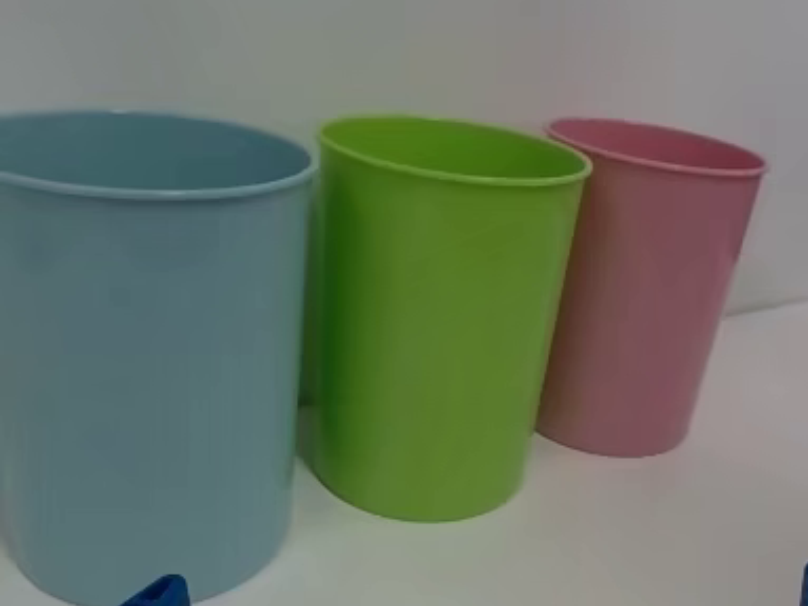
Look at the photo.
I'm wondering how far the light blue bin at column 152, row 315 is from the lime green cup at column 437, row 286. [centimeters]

15.3

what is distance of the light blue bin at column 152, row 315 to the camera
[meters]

0.349

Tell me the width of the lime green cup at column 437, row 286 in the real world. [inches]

5.6

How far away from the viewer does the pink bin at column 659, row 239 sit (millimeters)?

555

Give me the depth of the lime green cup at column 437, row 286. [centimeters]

45.1

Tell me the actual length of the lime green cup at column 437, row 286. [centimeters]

26.6

